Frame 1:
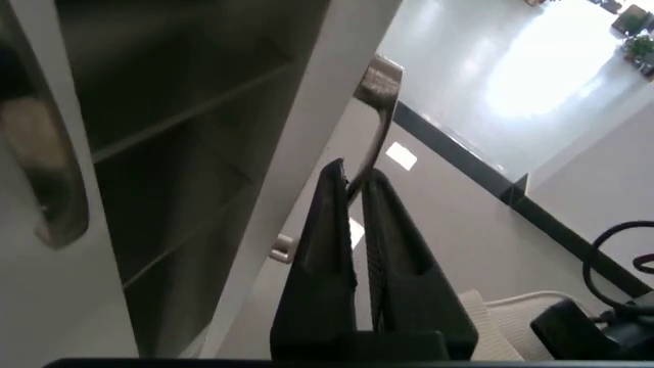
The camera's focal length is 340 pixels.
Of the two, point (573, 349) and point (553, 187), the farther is point (553, 187).
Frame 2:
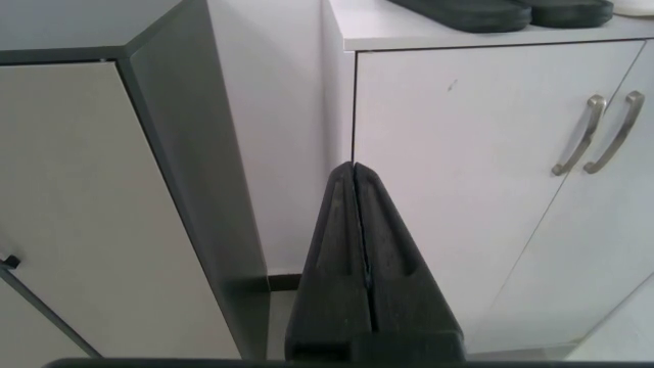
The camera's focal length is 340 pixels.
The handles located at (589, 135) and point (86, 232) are 17.5 in apart.
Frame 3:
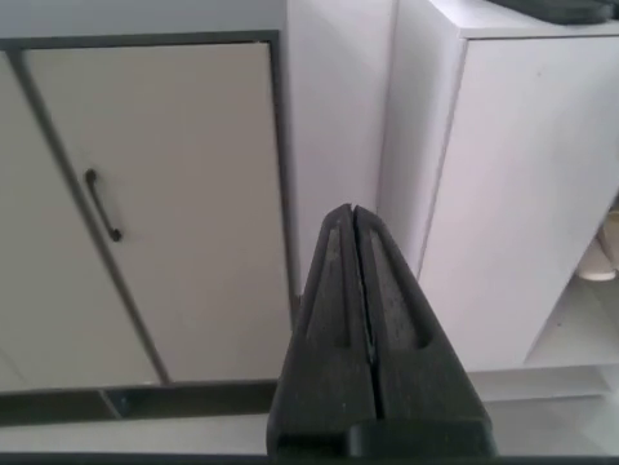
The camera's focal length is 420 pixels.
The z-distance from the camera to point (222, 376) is 23.5 in.
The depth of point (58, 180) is 15.3 in.
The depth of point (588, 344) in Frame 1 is 8.4 in.
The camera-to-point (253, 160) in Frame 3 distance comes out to 15.1 in.
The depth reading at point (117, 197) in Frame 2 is 11.0 in.
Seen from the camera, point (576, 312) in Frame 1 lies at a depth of 8.8 in.
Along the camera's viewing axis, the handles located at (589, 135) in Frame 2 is 10.5 in out.
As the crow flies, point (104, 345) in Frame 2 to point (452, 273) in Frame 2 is 17.8 in.
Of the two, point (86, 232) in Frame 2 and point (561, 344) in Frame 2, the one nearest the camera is point (86, 232) in Frame 2.
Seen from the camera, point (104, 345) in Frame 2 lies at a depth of 17.1 in.
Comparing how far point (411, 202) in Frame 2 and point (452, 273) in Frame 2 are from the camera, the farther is point (452, 273) in Frame 2.
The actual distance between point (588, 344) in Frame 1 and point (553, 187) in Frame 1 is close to 44.9 in.
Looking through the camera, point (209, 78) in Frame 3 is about 13.3 in away.
